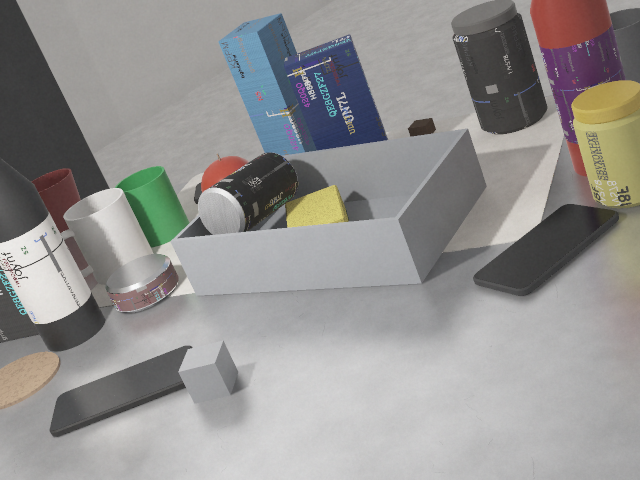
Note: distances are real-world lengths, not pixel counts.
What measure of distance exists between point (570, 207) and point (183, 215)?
0.567 metres

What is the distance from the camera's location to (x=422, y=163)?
118.1cm

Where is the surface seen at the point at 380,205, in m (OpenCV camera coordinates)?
(0.073, -0.041, 1.218)

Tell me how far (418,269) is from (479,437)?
0.883 ft

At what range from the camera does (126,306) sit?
3.948ft

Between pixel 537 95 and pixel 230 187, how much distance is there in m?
0.409

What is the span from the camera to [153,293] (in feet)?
3.930

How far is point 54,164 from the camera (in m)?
2.763

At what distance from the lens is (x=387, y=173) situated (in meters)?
1.212

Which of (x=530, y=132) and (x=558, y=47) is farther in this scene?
(x=530, y=132)

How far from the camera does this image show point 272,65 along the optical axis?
4.265ft

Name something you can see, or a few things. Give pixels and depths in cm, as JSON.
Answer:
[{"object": "cube", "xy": [208, 372], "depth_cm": 95.6}, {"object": "can", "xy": [248, 195], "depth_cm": 114.9}]

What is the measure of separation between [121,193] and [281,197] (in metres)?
0.235

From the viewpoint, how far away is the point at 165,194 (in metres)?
1.357

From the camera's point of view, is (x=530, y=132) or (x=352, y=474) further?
(x=530, y=132)

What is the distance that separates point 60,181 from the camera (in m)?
1.509

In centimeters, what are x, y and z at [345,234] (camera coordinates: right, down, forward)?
(2.6, -0.6, 103.1)

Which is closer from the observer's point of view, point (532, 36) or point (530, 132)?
point (530, 132)
